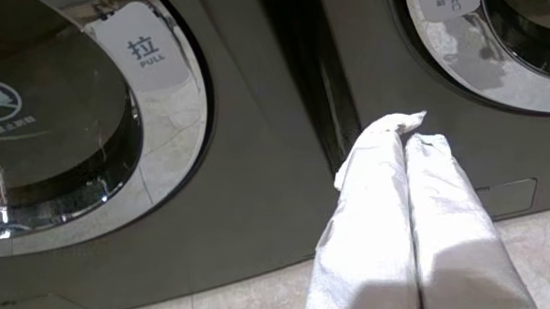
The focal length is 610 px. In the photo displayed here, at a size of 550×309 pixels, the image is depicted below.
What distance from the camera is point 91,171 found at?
0.742m

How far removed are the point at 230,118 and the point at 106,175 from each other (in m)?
0.169

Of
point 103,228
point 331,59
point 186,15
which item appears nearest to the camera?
point 186,15

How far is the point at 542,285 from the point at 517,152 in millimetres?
261

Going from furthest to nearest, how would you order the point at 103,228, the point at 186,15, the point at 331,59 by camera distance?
the point at 103,228 → the point at 331,59 → the point at 186,15

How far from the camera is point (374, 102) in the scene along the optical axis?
0.689 m

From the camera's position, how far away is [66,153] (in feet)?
2.314

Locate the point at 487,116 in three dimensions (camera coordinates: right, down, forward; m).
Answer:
(0.255, -0.047, 0.708)

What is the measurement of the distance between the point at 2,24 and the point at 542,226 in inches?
32.35

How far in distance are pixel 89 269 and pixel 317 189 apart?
37.2 cm

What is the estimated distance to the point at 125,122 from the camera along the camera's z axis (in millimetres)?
670

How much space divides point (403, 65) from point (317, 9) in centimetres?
10.7

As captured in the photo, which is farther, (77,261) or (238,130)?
(77,261)

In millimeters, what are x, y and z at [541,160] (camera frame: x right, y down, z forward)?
(370, 7, 810)

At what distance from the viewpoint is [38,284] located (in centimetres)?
97.5

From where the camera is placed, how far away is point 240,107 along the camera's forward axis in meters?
0.678

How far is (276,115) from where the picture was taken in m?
0.708

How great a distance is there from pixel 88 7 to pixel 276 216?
45.8 centimetres

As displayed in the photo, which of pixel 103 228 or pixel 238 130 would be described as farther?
pixel 103 228

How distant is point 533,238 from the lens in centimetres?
95.5

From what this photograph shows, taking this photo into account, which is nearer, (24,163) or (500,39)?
(500,39)

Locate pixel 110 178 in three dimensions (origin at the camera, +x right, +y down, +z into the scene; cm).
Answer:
(-19.1, 2.9, 74.1)

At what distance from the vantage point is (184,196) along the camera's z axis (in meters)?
0.809
